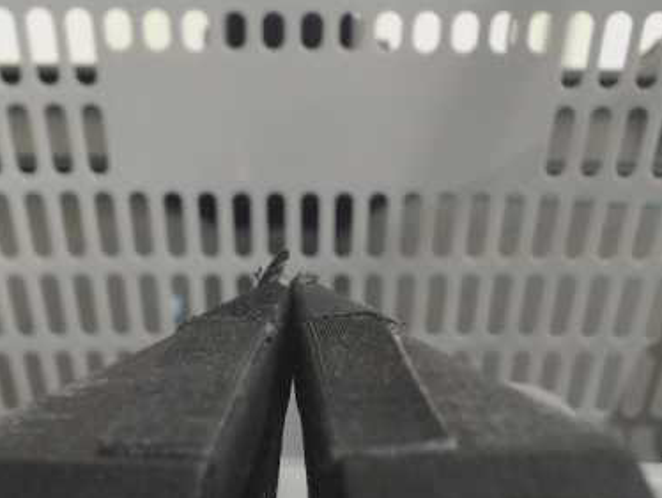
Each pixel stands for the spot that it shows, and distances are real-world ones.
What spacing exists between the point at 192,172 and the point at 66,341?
0.121 meters

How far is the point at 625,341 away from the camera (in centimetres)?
56.5

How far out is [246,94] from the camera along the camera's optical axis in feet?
1.538

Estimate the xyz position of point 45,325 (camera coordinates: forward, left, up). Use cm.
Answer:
(54.4, 13.9, -3.7)

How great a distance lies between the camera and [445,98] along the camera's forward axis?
478 mm

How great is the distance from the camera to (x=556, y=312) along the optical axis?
0.565m

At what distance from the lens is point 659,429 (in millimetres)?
588

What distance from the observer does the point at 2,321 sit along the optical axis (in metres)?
0.540

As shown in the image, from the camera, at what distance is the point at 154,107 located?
47.0cm

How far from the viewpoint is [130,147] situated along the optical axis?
1.574ft

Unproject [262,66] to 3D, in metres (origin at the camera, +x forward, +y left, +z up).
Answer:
(0.461, 0.028, 0.075)

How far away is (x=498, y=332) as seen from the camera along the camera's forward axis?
561mm

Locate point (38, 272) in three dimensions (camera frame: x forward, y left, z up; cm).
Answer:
(53.5, 14.0, -1.1)
